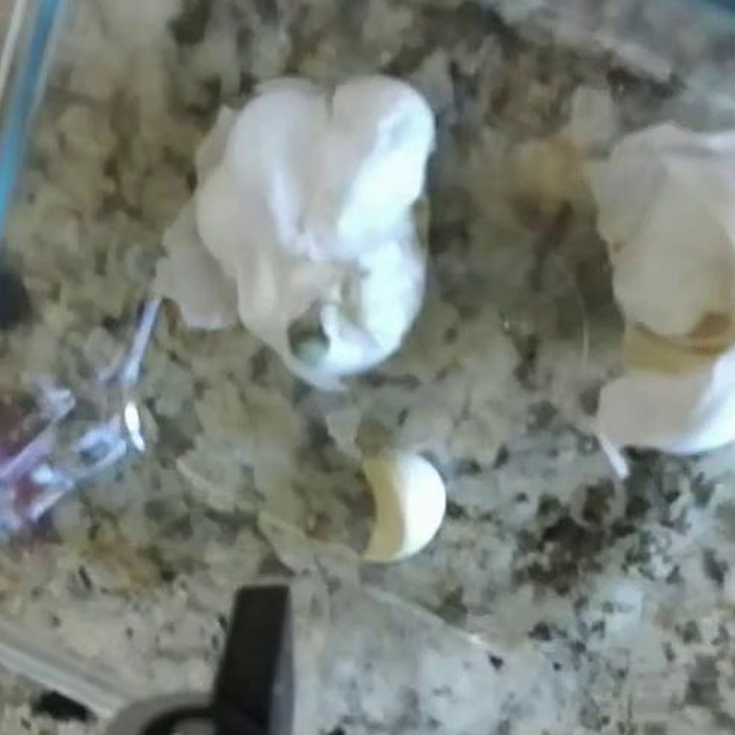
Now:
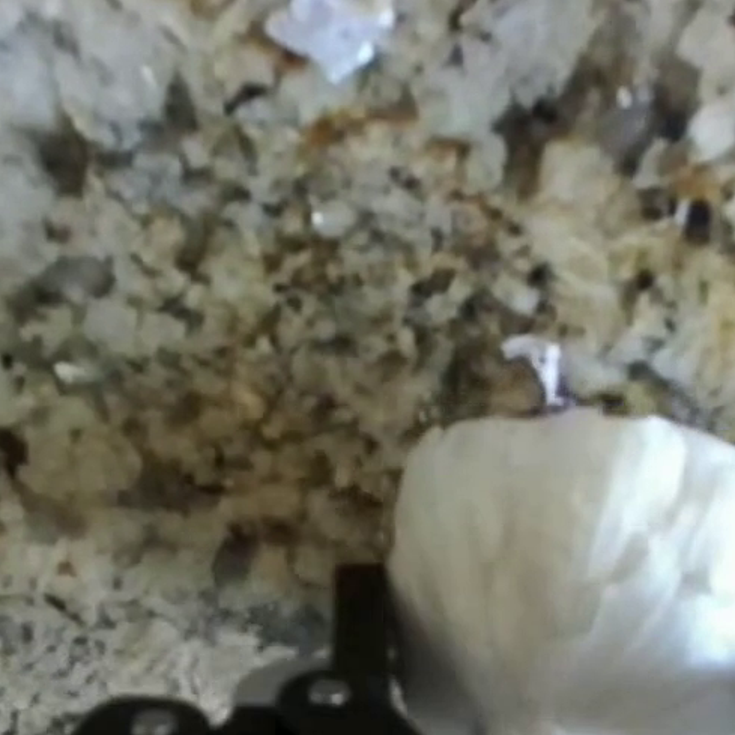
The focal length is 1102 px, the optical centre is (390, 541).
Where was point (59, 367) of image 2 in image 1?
out of view
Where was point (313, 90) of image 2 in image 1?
out of view
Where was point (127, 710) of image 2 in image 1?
on the gripper
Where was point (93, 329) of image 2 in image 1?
out of view
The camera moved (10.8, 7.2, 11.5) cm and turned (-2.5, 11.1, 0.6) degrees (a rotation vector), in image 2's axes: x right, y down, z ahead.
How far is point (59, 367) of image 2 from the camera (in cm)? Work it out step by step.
Match in image 1: out of view, so can't triangulate
Estimated depth ≈ 16.8 cm
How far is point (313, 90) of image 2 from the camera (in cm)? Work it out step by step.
Match in image 1: out of view, so can't triangulate
Estimated depth ≈ 14.7 cm
